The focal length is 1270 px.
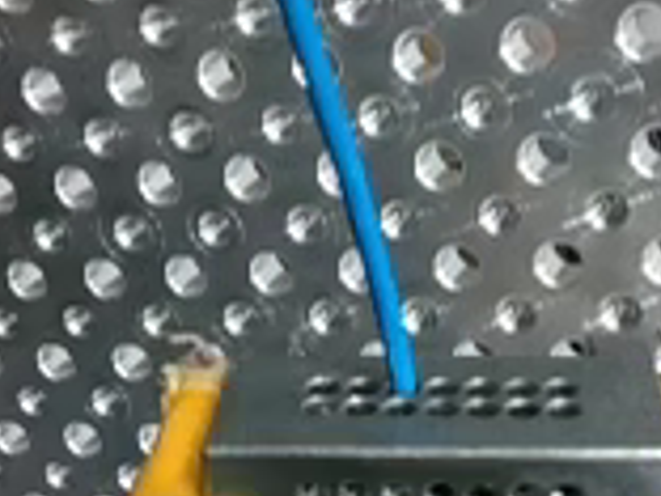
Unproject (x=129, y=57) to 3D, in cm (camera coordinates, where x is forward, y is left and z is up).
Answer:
(24.8, 3.8, 3.6)

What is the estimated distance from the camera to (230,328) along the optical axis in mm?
266

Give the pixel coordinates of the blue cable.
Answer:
[324, 91]

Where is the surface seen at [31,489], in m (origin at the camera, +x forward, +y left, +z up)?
(0.311, 0.072, -0.059)

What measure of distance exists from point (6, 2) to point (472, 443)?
0.17 meters

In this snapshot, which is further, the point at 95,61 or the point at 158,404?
the point at 158,404

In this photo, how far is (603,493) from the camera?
4.41 inches

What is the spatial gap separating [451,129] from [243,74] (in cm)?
4.1

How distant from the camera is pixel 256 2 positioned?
0.23m

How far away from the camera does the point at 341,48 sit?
0.23m

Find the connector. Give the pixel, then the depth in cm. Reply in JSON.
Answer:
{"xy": [447, 451], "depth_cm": 11.2}

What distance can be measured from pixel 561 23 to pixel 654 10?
0.051ft

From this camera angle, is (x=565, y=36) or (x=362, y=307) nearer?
(x=565, y=36)

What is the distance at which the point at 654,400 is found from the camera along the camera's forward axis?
0.12m

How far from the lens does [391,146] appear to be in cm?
23.3

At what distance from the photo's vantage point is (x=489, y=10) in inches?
8.50

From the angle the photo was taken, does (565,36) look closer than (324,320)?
Yes

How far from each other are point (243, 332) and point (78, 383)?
47 mm

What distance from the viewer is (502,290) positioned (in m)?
0.24
